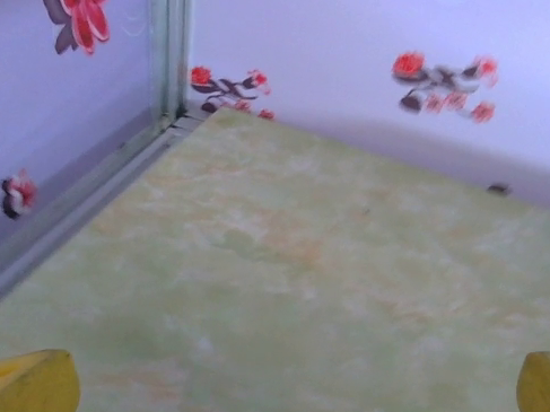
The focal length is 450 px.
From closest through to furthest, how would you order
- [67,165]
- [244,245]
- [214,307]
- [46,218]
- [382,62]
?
1. [214,307]
2. [244,245]
3. [46,218]
4. [67,165]
5. [382,62]

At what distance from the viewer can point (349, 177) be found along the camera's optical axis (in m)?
0.466

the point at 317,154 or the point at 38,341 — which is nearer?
the point at 38,341

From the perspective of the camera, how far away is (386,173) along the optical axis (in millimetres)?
486

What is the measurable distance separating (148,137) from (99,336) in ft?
0.930

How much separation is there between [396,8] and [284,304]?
1.027 ft

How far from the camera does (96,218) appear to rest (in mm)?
363

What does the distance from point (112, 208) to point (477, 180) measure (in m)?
0.391

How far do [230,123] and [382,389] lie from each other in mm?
341

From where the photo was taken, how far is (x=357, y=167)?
0.485m

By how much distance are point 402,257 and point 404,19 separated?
24.0 centimetres

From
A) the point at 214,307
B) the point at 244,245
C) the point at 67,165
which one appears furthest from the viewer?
the point at 67,165

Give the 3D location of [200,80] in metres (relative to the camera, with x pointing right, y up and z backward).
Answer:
(-0.091, 0.154, -0.549)

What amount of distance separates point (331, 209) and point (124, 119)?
0.258 meters

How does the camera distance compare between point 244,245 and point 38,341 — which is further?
point 244,245

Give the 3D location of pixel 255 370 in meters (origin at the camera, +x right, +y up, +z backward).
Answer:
(-0.012, -0.104, -0.279)

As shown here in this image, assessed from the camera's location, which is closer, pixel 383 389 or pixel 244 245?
pixel 383 389

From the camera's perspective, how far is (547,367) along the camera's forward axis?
82 millimetres

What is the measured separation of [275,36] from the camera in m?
0.490

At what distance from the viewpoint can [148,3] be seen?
1.563 feet

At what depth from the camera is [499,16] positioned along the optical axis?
41.0 cm

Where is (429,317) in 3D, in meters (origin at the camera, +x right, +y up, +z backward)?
(0.118, -0.085, -0.333)

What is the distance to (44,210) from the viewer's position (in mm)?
412
